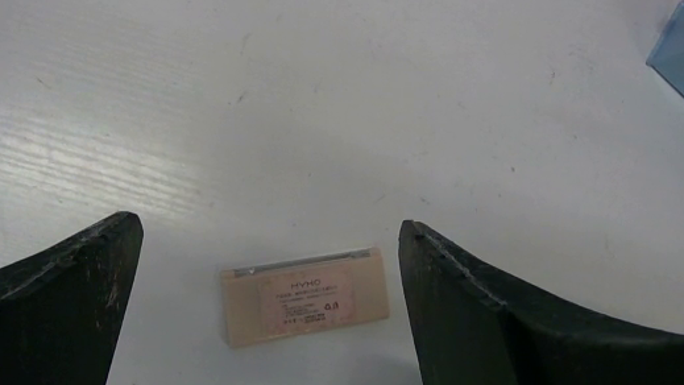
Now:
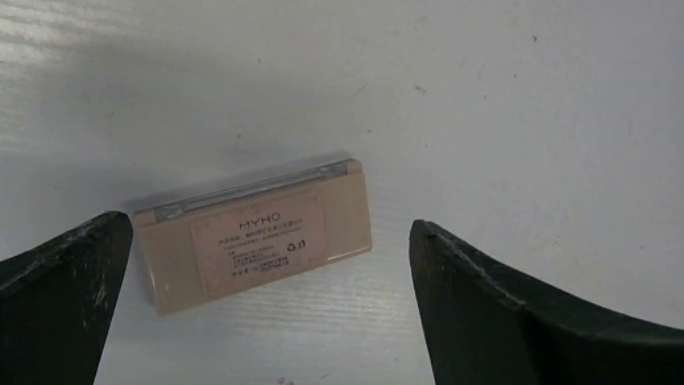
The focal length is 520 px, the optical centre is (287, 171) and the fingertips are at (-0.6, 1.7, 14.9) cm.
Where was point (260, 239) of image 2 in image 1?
[305, 297]
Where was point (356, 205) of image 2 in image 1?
[376, 280]
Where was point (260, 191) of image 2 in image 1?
[307, 262]
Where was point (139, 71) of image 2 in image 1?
[231, 178]
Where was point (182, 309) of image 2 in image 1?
[247, 345]
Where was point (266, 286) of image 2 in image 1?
[310, 337]
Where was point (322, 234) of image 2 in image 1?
[350, 299]
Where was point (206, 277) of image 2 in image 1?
[265, 322]
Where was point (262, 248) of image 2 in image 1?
[306, 305]
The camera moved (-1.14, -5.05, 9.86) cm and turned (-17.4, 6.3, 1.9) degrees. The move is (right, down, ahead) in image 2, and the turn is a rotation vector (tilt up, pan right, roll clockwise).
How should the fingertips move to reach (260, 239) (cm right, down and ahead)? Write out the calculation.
Match in image 1: (305, 297)
Lens distortion: small
Without the rotation = (305, 297) rotated by (17.4, -6.3, -1.9) degrees = (249, 137)
Disparity in y = 137 - 239 = -102 px
Pixels from centre = 137 - 171 = -34 px
Depth = (focal length × move down - pixels from centre × move ahead) / disparity = (520 × (-5.05) - (-34) × 9.86) / (-102) = (-2626 - (-335.24)) / (-102) = -2290.76 / (-102) = 22.5 cm
Right of the camera = (x - centre x) × depth / focal length = (260 - 287) × 22.5 / 520 = -1.2 cm
Down from the camera = (y - centre y) × depth / focal length = (239 - 171) × 22.5 / 520 = 2.9 cm
From the fingertips = (right, down, depth) - fingertips = (-1.2, 2.9, 22.5) - (-0.6, 1.7, 14.9) = (-0.6, 1.2, 7.6) cm
Between the fingers? no
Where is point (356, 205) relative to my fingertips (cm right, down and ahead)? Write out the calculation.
Match in image 1: (376, 280)
Lens distortion: small
Without the rotation = (376, 280) rotated by (17.4, -6.3, -1.9) degrees = (318, 118)
Disparity in y = 118 - 205 = -87 px
Pixels from centre = 118 - 171 = -53 px
Depth = (focal length × move down - pixels from centre × move ahead) / disparity = (520 × (-5.05) - (-53) × 9.86) / (-87) = (-2626 - (-522.58)) / (-87) = -2103.42 / (-87) = 24.2 cm
Right of the camera = (x - centre x) × depth / focal length = (356 - 287) × 24.2 / 520 = 3.2 cm
Down from the camera = (y - centre y) × depth / focal length = (205 - 171) × 24.2 / 520 = 1.6 cm
From the fingertips = (right, down, depth) - fingertips = (3.2, 1.6, 24.2) - (-0.6, 1.7, 14.9) = (3.8, -0.1, 9.3) cm
Between the fingers? no
